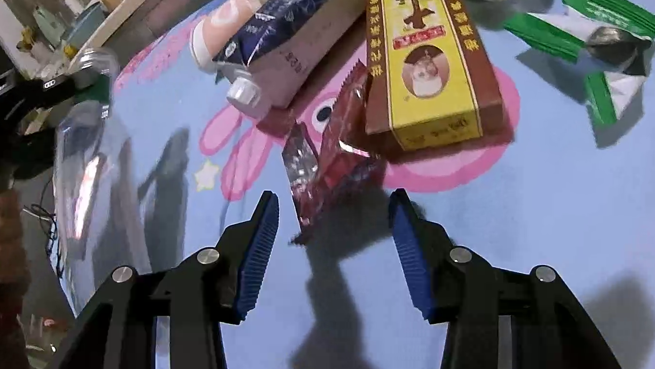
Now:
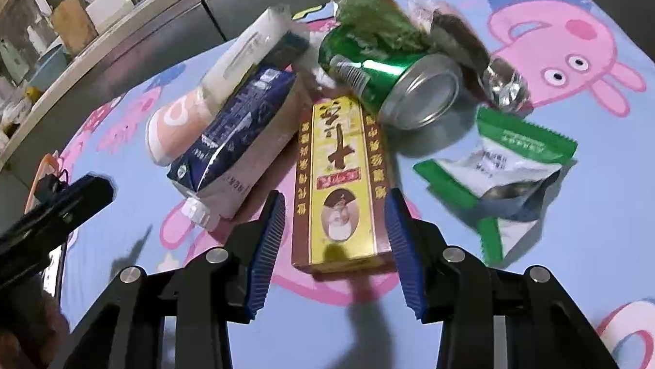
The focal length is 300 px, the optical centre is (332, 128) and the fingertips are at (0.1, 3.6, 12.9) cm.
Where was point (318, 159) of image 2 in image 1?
[393, 23]
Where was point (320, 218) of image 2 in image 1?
[401, 76]
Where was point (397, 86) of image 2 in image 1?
out of view
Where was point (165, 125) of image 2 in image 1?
[212, 27]
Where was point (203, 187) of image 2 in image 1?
[256, 60]
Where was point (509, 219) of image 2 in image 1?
[619, 72]
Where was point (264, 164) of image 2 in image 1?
[327, 42]
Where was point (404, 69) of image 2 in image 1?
out of view
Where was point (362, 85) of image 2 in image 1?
out of view
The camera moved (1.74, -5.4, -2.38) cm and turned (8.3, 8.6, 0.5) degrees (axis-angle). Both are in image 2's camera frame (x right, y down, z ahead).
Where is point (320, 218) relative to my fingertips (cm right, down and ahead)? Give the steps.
Match in image 1: (401, 76)
Lens distortion: small
Corrected for the turn = (401, 76) rotated by (-8.3, -8.6, -0.5) degrees = (354, 120)
Shift in y = 120 - 218 = -98 px
Pixels from centre = 120 - 128 = -8 px
Depth = (focal length * move down - pixels from centre * move ahead) / shift = (300 * (-5.4) - (-8) * (-2.38)) / (-98) = (-1620 - 19.04) / (-98) = -1639.04 / (-98) = 16.7 cm
Right of the camera ~ -0.7 cm
Down from the camera ~ 5.2 cm
From the fingertips = (right, down, depth) - fingertips = (-0.7, 5.2, 16.7) - (0.1, 3.6, 12.9) = (-0.8, 1.6, 3.8) cm
Is that point where the fingertips would close? no
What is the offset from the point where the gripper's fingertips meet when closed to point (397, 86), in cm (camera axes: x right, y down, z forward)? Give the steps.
Match in image 1: out of view, so can't triangulate
Depth ~ 15.7 cm
Right of the camera = (x - centre x) * depth / focal length = (397 - 332) * 15.7 / 300 = 3.4 cm
Down from the camera = (y - centre y) * depth / focal length = (86 - 128) * 15.7 / 300 = -2.2 cm
From the fingertips = (right, down, depth) - fingertips = (3.4, -2.2, 15.7) - (0.1, 3.6, 12.9) = (3.3, -5.8, 2.8) cm
Is that point where the fingertips would close? no
